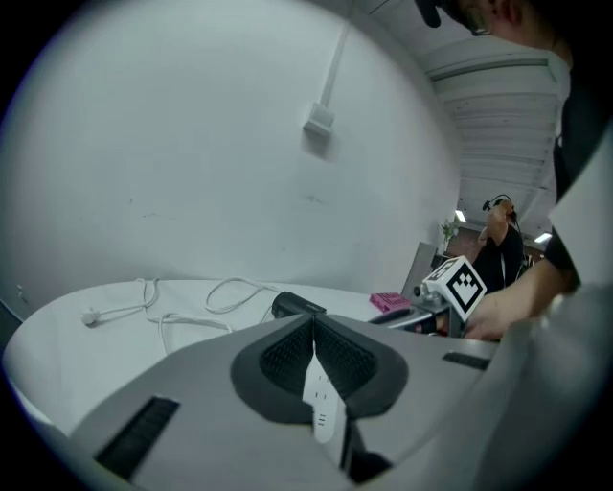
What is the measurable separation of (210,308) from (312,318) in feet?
1.027

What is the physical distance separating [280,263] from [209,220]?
0.878 ft

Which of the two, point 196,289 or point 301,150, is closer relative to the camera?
point 196,289

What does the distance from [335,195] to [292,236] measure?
22.5 cm

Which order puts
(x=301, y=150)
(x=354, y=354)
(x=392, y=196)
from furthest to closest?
(x=392, y=196) → (x=301, y=150) → (x=354, y=354)

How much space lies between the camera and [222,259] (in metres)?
0.412

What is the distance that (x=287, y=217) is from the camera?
468 mm

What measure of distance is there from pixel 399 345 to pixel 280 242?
452mm

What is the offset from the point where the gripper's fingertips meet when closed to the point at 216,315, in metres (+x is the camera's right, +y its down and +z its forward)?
(-0.217, 0.111, 0.171)

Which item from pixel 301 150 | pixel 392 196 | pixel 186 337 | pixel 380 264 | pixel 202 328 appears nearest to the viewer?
pixel 186 337

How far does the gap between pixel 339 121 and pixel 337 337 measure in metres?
0.637

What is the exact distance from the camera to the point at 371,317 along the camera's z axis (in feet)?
1.353

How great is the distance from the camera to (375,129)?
0.510m

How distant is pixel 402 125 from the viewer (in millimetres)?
570

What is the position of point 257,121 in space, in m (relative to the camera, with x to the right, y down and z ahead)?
(-0.149, -0.364, 0.336)

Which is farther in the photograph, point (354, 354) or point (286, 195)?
point (286, 195)

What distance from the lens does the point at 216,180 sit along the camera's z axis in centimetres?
34.6

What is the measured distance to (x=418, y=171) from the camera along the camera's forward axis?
28.22 inches

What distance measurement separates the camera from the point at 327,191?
50.2cm

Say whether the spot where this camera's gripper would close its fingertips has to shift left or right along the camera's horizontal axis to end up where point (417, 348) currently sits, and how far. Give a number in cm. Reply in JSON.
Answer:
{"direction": "right", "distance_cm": 4.3}

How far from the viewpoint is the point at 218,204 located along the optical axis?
1.204 ft

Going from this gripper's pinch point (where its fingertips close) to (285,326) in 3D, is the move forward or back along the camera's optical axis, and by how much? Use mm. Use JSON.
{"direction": "back", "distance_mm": 18}

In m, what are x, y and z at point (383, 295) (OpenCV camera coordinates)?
(0.295, 0.200, 0.509)

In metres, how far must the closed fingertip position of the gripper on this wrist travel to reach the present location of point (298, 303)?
0.218

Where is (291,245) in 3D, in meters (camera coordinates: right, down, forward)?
(-0.057, 0.005, 0.503)

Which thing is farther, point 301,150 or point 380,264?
point 380,264

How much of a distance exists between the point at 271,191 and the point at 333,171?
0.790ft
